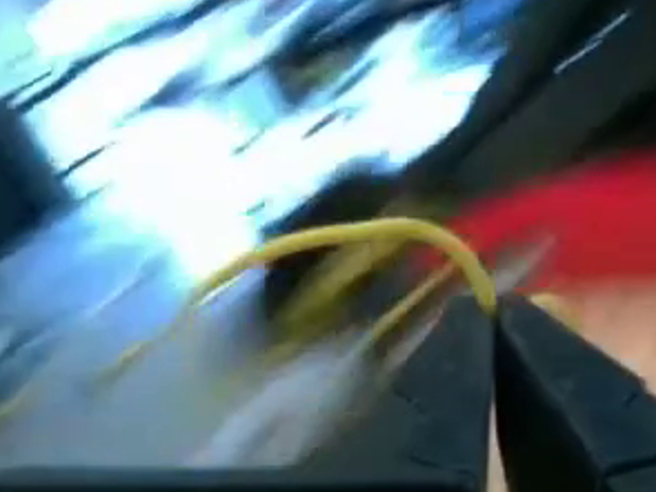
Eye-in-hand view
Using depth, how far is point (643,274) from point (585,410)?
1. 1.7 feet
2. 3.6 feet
1. 1.7 feet
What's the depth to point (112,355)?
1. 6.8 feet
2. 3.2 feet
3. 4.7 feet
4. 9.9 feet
4. 9.9 feet
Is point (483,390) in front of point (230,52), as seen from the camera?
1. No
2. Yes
2. Yes
